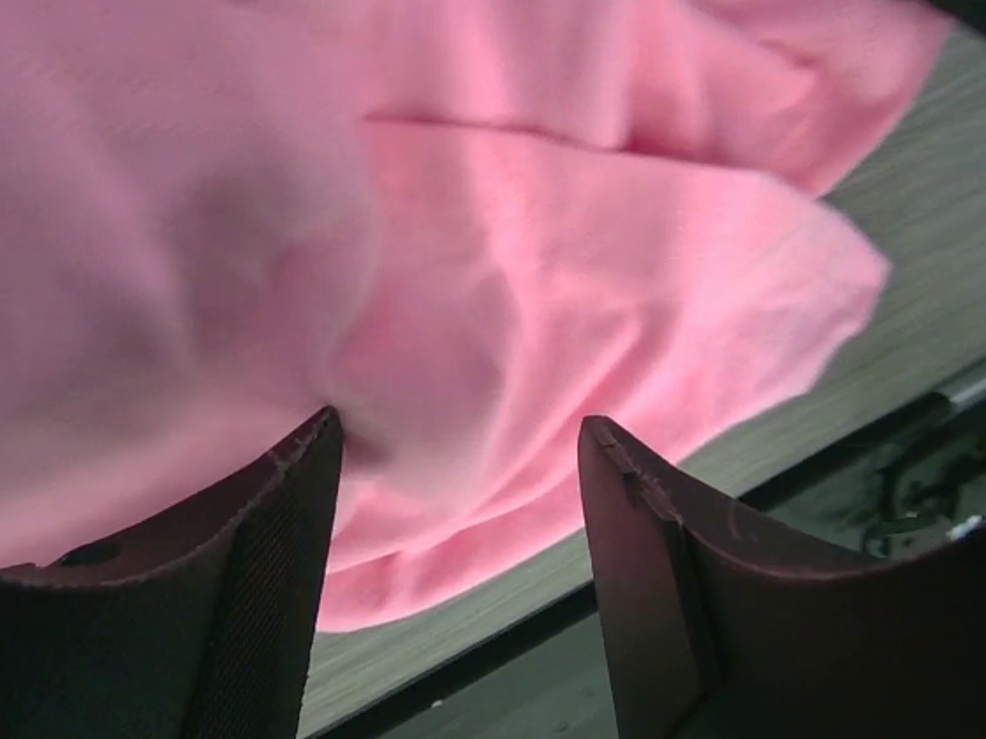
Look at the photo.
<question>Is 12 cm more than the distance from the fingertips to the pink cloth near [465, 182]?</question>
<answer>yes</answer>
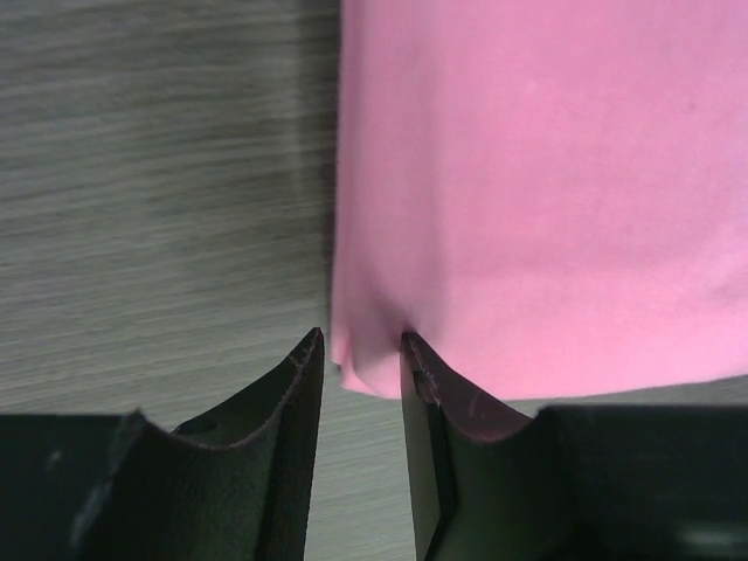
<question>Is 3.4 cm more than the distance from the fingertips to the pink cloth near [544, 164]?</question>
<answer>no</answer>
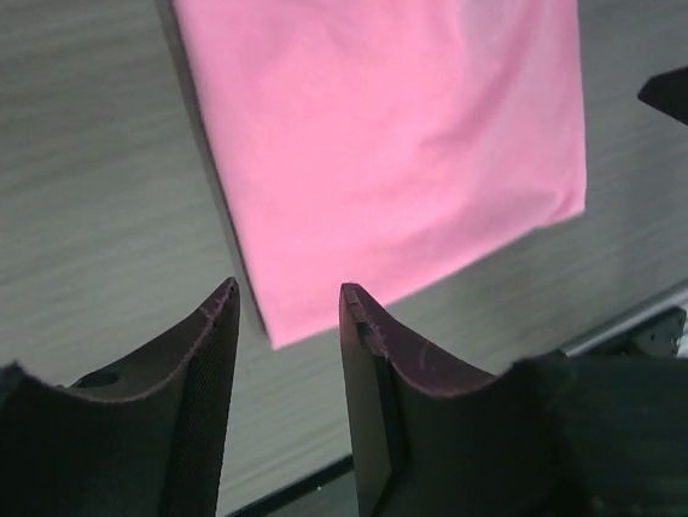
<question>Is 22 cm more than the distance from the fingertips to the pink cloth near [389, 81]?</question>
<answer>yes</answer>
